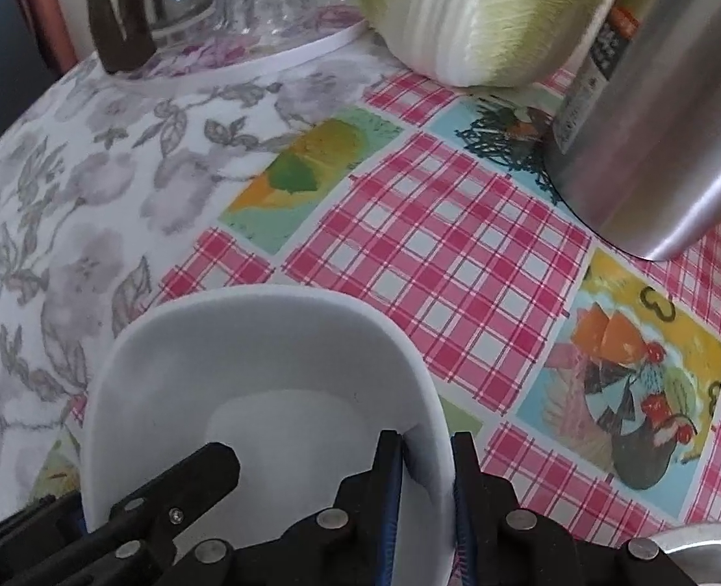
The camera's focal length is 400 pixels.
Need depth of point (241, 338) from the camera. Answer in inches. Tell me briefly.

Seen from the camera, point (241, 338) lies at a depth of 5.0 in.

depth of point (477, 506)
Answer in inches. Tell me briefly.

The depth of point (477, 506) is 3.0 in.

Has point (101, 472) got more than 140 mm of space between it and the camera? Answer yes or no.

No.

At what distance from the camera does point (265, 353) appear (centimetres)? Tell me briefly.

Measured from the camera, point (265, 353) is 13.3 cm away.

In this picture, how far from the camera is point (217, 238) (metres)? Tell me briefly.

From the lens, point (217, 238) is about 0.196 m away.

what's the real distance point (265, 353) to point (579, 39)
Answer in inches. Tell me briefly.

The segment joining point (265, 353) and point (579, 39) has a length of 9.9 in.

